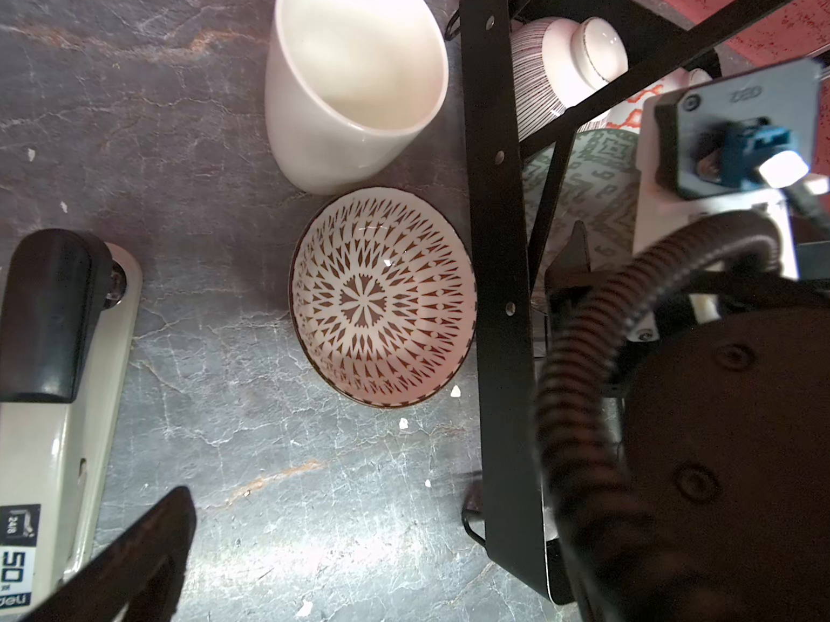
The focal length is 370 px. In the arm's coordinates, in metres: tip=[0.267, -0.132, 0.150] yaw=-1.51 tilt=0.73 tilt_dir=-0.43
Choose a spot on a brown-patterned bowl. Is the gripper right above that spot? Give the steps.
Brown-patterned bowl: at (382, 305)
Spot straight below the gripper: (279, 423)
Offset right in the image ≈ 0.063 m
Offset up in the image ≈ 0.069 m
Image right, in the arm's axes = (cos(yaw), sin(yaw)) = (cos(-1.51), sin(-1.51)) = (0.061, -0.998)
Image up, in the arm's axes = (-sin(yaw), cos(yaw)) = (0.998, 0.061)
Move = offset right × image right + offset up × image up = 0.063 × (0.061, -0.998) + 0.069 × (0.998, 0.061) = (0.073, -0.059) m
Goal = tip + move = (0.267, -0.132) + (0.073, -0.059) = (0.340, -0.191) m
Distance to move = √(0.073² + (-0.059)²) = 0.094 m
Lined up (within 0.02 m)? 0.094 ≥ 0.02, so no
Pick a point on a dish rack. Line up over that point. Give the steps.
Dish rack: at (494, 143)
Spot straight below the gripper: (279, 423)
Offset right in the image ≈ 0.127 m
Offset up in the image ≈ 0.171 m
Image right, in the arm's axes = (cos(yaw), sin(yaw)) = (cos(-1.51), sin(-1.51)) = (0.061, -0.998)
Image up, in the arm's axes = (-sin(yaw), cos(yaw)) = (0.998, 0.061)
Move = offset right × image right + offset up × image up = 0.127 × (0.061, -0.998) + 0.171 × (0.998, 0.061) = (0.178, -0.116) m
Goal = tip + move = (0.267, -0.132) + (0.178, -0.116) = (0.445, -0.248) m
Distance to move = √(0.178² + (-0.116)²) = 0.212 m
Already lined up (within 0.02 m)? 0.212 ≥ 0.02, so no
